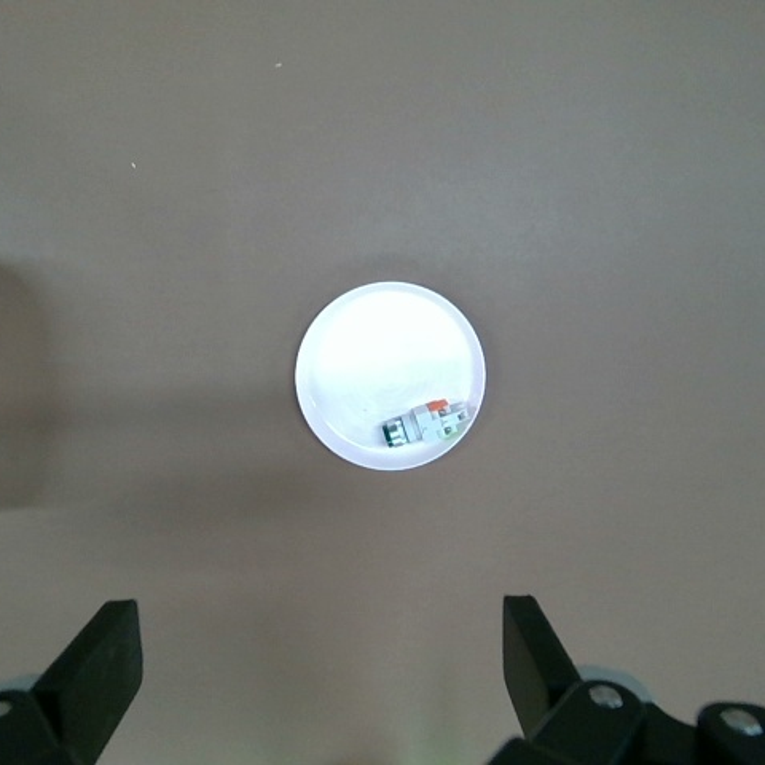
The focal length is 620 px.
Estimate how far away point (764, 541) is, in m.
0.641
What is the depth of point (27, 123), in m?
0.586
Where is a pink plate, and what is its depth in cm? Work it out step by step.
Location: (375, 359)
Edges: (295, 376), (485, 376)
Size in pixels = 485 - 295 = 190 px
Real size ≈ 18.6 cm
Distance from the camera = focal length · real size / size in pixels = 620 · 18.6 / 190 = 60.7 cm
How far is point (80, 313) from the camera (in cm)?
61.1
